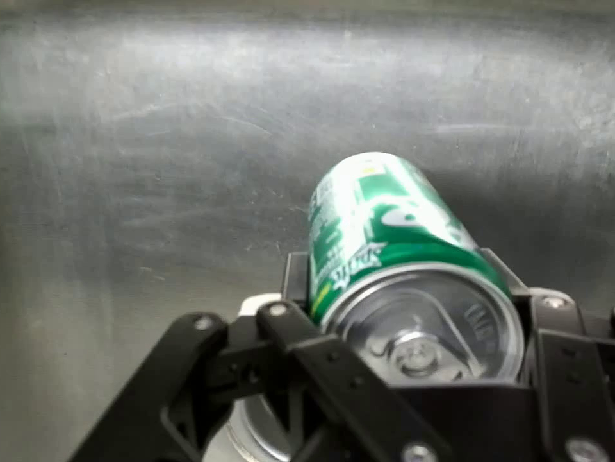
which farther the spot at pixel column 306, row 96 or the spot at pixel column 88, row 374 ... the spot at pixel column 88, row 374
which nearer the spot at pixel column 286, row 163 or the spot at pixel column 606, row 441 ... the spot at pixel column 606, row 441
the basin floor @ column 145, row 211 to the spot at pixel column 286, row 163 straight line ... 8.9 cm
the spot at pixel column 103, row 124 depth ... 25.8 cm
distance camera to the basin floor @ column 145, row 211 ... 27.1 cm
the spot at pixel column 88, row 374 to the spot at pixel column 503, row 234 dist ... 27.3 cm
